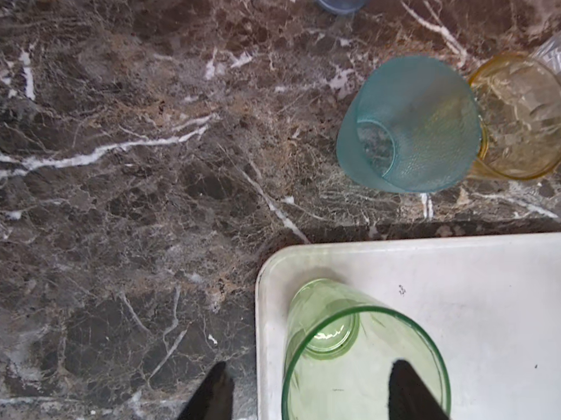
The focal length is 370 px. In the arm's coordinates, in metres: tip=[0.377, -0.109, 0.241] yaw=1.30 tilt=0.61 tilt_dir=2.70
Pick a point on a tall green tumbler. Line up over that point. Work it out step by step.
Tall green tumbler: pixel (348, 335)
Spot straight below the gripper: (273, 274)
Error right in the picture ≈ 0.065 m
Error up in the picture ≈ -0.050 m
Picture right, in the arm's axes = (cos(yaw), sin(yaw)) = (cos(1.30), sin(1.30)) = (0.267, 0.964)
Picture up, in the arm's axes = (-sin(yaw), cos(yaw)) = (-0.964, 0.267)
Move = error right · picture right + error up · picture up = 0.065 · (0.267, 0.964) + (-0.050) · (-0.964, 0.267) = (0.066, 0.049) m
Target = tip + move = (0.377, -0.109) + (0.066, 0.049) = (0.443, -0.060) m
Distance to move = √(0.066² + 0.049²) = 0.082 m
Lined up to begin with (within 0.02 m)? 0.082 ≥ 0.02, so no
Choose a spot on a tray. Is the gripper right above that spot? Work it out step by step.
Tray: pixel (543, 313)
Spot straight below the gripper: (273, 274)
Error right in the picture ≈ 0.249 m
Error up in the picture ≈ -0.038 m
Picture right, in the arm's axes = (cos(yaw), sin(yaw)) = (cos(1.30), sin(1.30)) = (0.267, 0.964)
Picture up, in the arm's axes = (-sin(yaw), cos(yaw)) = (-0.964, 0.267)
Move = error right · picture right + error up · picture up = 0.249 · (0.267, 0.964) + (-0.038) · (-0.964, 0.267) = (0.103, 0.230) m
Target = tip + move = (0.377, -0.109) + (0.103, 0.230) = (0.480, 0.121) m
Distance to move = √(0.103² + 0.230²) = 0.252 m
Lined up (within 0.02 m)? 0.252 ≥ 0.02, so no
